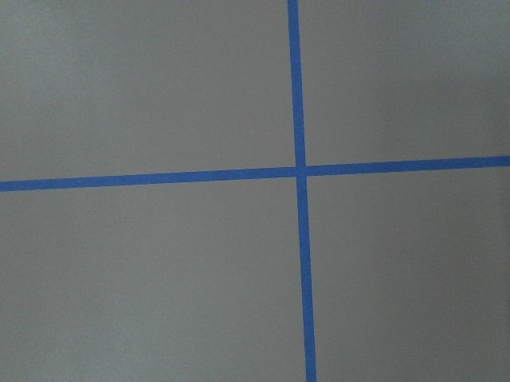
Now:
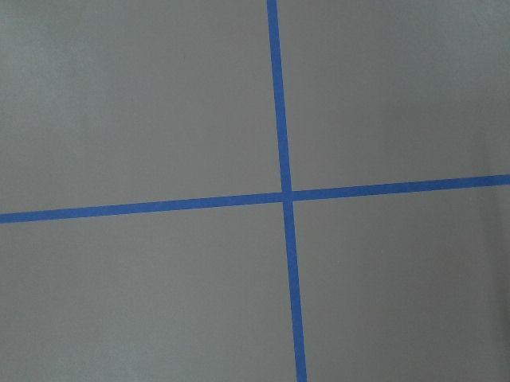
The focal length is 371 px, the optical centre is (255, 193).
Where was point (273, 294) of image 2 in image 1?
[284, 272]
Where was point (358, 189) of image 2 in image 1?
[375, 166]
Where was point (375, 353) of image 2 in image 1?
[386, 334]
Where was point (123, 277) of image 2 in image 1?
[128, 250]
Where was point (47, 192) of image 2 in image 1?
[50, 161]
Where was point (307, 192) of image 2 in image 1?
[322, 168]
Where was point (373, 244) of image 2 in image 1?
[388, 223]
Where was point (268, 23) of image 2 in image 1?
out of view
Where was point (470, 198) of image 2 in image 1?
[489, 178]
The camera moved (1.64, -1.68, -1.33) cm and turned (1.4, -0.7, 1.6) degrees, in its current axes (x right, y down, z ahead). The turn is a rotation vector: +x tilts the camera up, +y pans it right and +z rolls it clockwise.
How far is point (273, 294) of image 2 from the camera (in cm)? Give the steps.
Same point in image 1: (284, 272)
Lens distortion: small
With the camera's turn undone = (284, 272) rotated by (-1.4, 0.7, -1.6) degrees = (291, 281)
Shift in x = 291 − 273 = 18 px
Pixels from centre = 291 − 255 = 36 px
Depth = (focal length × move right − pixels from centre × move ahead) / shift = (371 × 1.64 − 36 × (-1.33)) / 18 = (608.44 − (-47.88)) / 18 = 656.32 / 18 = 36.5 cm
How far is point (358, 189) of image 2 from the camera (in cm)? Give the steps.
Same point in image 1: (375, 166)
Lens distortion: small
With the camera's turn undone = (375, 166) rotated by (-1.4, 0.7, -1.6) degrees = (379, 172)
Shift in x = 379 − 358 = 21 px
Pixels from centre = 379 − 255 = 124 px
Depth = (focal length × move right − pixels from centre × move ahead) / shift = (371 × 1.64 − 124 × (-1.33)) / 21 = (608.44 − (-164.92)) / 21 = 773.36 / 21 = 36.8 cm
